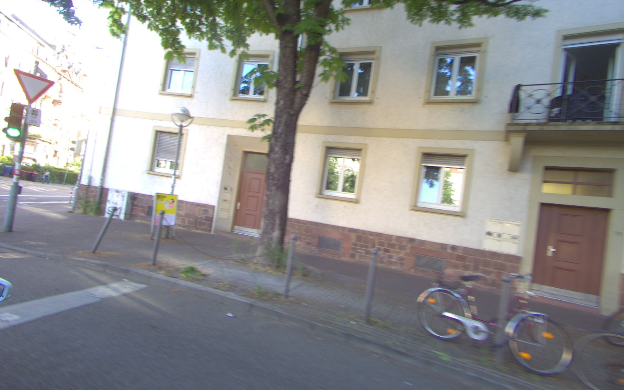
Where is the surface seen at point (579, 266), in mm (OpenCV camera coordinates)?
(6302, 1421, 7599)

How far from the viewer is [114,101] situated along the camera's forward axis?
12.5 m

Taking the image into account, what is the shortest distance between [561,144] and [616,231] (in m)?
2.20

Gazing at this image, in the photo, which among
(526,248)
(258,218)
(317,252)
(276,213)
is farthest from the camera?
(258,218)

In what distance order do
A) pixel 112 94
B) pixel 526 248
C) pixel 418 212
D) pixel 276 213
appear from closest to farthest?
pixel 276 213
pixel 526 248
pixel 418 212
pixel 112 94

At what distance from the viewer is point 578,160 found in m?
7.60

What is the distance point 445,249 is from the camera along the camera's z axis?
345 inches

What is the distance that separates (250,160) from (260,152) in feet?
3.04

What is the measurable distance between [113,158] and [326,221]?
29.0ft

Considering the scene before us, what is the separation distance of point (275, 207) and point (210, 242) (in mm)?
3891

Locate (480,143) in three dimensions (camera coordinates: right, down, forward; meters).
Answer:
(4.52, -1.56, 8.66)

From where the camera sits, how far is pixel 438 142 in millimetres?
9137

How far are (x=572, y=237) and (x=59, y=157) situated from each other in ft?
229

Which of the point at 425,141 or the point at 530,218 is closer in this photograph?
the point at 530,218

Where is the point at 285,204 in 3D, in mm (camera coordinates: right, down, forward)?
(-612, 16, 7042)

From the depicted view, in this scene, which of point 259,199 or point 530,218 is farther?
point 259,199

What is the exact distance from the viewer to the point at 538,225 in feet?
26.1

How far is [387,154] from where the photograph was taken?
9.70 metres

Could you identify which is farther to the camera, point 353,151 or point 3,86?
point 3,86

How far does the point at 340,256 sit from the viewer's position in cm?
995

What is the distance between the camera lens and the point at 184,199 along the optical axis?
11928mm

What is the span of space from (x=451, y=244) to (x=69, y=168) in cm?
6353

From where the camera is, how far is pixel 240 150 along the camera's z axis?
12064 millimetres
